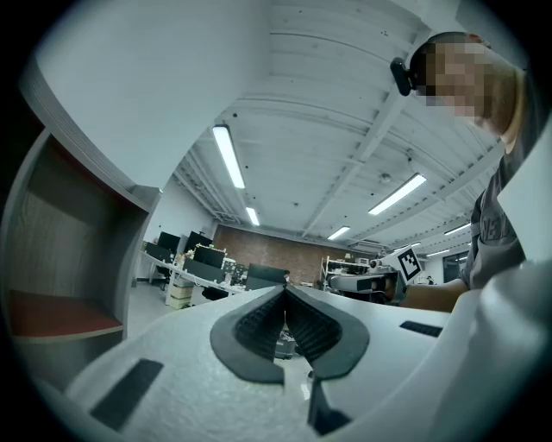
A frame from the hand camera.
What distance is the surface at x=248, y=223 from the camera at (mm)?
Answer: About 4929 mm from the camera.
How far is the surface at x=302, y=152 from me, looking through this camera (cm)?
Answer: I'd estimate 188 cm.
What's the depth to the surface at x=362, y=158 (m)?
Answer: About 1.47 m from the camera.
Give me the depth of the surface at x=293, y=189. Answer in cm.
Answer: 287 cm from the camera.
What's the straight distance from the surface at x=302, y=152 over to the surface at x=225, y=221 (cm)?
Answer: Roughly 418 cm.
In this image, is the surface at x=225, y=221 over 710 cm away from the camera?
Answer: Nope.
